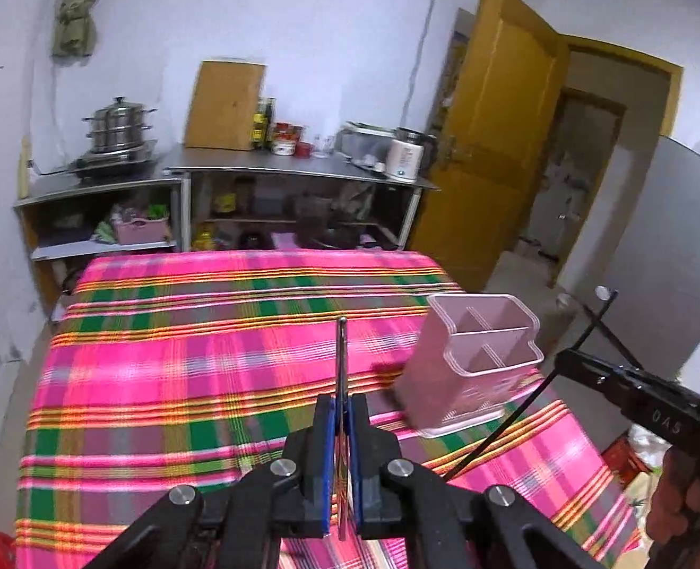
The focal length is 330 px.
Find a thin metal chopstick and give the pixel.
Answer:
(340,357)

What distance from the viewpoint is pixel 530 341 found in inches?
14.71

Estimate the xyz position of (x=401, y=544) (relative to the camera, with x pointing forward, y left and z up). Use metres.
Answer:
(0.233, -0.051, -0.244)

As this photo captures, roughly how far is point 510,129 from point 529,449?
1.779 meters

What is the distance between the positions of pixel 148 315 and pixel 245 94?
129.4 cm

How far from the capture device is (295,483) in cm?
7.0

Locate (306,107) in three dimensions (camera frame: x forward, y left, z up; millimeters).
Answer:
(1485, 215, 912)

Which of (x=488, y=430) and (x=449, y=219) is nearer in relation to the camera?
(x=488, y=430)

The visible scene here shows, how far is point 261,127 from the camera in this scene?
1416 mm

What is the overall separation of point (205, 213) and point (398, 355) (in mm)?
1321

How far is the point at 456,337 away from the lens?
332 millimetres

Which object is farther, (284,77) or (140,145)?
(284,77)

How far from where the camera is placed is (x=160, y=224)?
1.094 m

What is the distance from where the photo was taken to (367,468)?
0.073 m

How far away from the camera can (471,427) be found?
1.230 ft

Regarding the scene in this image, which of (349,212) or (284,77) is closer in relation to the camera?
(284,77)

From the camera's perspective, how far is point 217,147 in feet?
4.485

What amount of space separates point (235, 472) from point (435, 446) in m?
0.229
